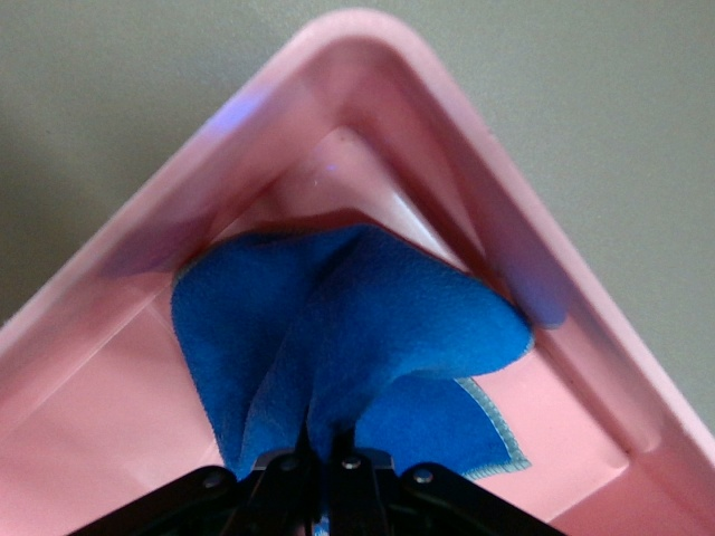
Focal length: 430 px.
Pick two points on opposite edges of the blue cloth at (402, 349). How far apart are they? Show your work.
True span ≈ 13.3 cm
Endpoints: (184, 351), (528, 348)
Span in pixels = √((528 - 184)² + (351 - 348)²) = 344 px
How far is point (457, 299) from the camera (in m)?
0.142
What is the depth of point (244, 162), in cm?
11.0
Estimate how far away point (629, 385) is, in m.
0.113
